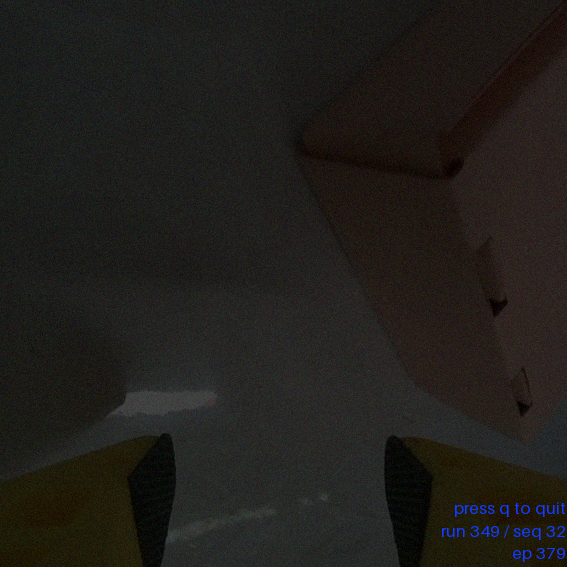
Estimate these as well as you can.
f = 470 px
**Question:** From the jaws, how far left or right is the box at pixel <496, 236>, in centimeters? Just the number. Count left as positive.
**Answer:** -4.0

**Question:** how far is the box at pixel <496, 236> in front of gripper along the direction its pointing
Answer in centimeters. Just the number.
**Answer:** 1.3

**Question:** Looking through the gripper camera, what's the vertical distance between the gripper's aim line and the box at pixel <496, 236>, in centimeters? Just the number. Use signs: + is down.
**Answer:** -4.3

